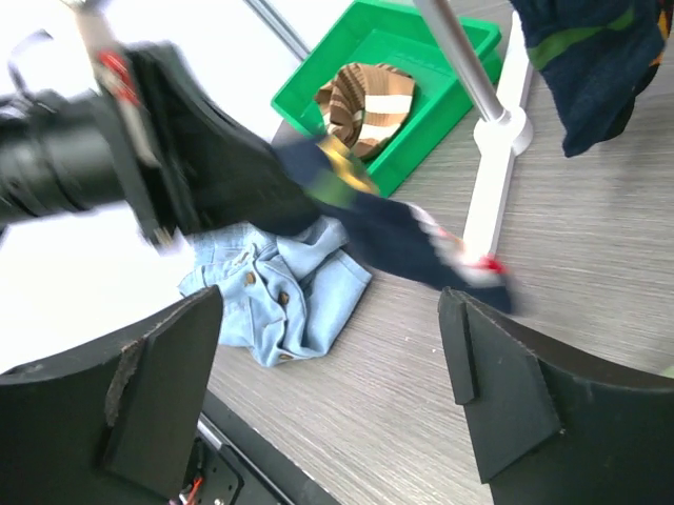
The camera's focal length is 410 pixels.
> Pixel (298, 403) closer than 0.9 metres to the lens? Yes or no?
Yes.
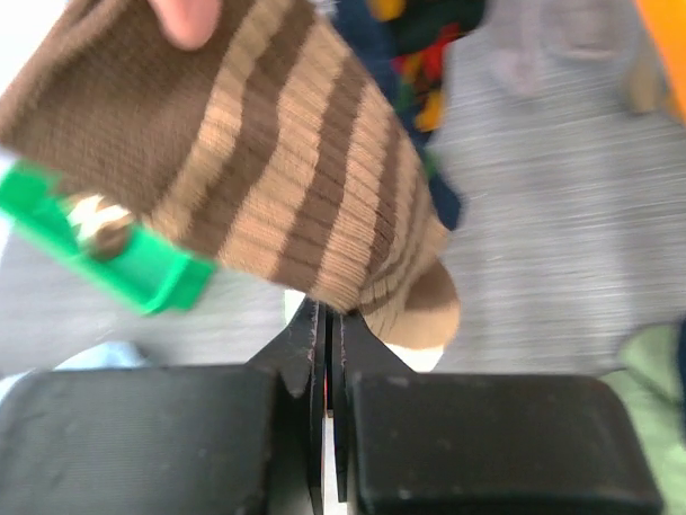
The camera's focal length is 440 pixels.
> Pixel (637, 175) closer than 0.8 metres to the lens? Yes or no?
Yes.
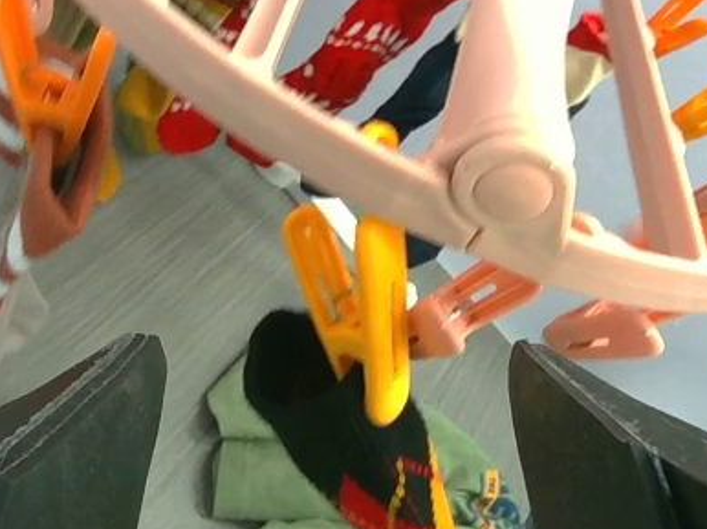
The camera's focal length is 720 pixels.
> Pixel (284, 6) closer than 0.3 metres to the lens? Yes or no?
Yes.
